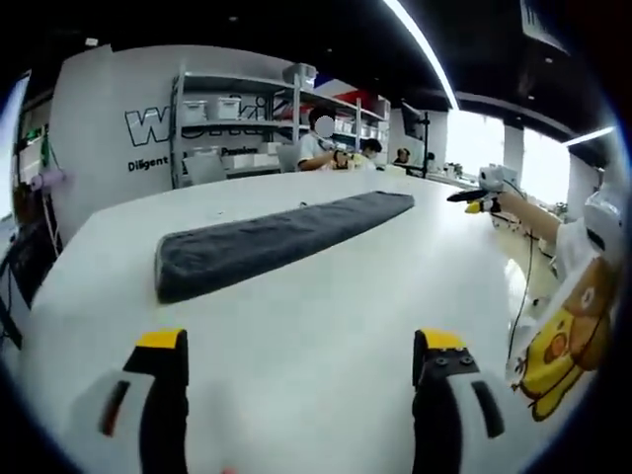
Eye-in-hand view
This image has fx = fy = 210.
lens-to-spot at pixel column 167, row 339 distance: 0.082 m
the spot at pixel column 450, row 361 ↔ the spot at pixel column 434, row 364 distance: 0.009 m
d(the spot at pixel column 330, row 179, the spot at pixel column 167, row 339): 1.034 m
